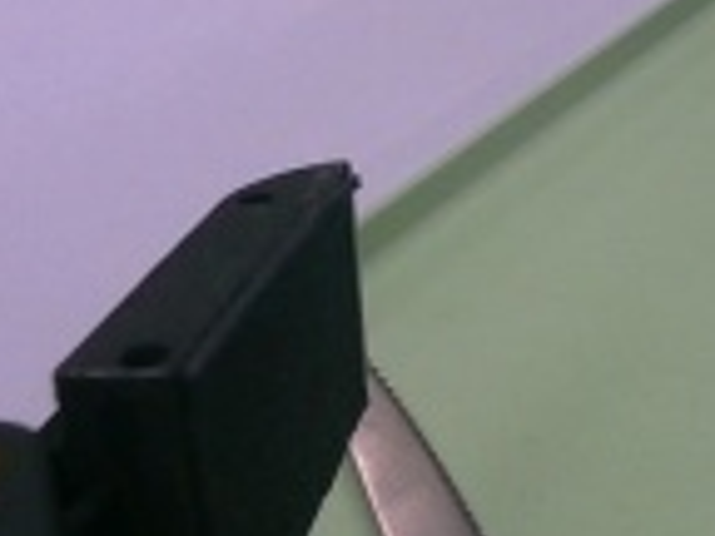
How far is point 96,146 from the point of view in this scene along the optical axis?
12.33 inches

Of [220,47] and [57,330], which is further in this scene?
[220,47]

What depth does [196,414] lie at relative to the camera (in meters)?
0.073

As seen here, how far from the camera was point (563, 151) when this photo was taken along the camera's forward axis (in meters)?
0.298

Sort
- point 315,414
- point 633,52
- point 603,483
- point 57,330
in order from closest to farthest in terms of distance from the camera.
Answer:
point 315,414 < point 603,483 < point 57,330 < point 633,52

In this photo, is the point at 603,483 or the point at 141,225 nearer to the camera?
the point at 603,483

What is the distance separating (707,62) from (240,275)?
0.901ft

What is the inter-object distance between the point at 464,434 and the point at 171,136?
125mm

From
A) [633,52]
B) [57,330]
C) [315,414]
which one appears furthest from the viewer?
[633,52]

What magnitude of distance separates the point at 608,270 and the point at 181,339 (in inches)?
8.22

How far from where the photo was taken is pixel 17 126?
12.53 inches

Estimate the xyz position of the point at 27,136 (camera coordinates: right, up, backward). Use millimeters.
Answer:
(-85, 36, -315)

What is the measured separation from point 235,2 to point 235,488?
29.3 cm

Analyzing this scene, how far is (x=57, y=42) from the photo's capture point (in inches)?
13.48

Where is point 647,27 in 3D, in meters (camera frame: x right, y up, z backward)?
(0.090, 0.075, -0.323)

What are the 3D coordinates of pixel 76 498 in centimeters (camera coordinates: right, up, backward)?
(-1.7, -1.4, -7.6)

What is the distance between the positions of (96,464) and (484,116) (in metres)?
0.253

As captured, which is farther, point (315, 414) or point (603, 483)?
point (603, 483)

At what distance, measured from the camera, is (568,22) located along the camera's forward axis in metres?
0.345

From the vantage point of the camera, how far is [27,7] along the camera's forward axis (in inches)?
13.90

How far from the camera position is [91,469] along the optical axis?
0.076m

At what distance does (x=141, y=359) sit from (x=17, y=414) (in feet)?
0.632

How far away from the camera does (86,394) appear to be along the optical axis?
74 mm
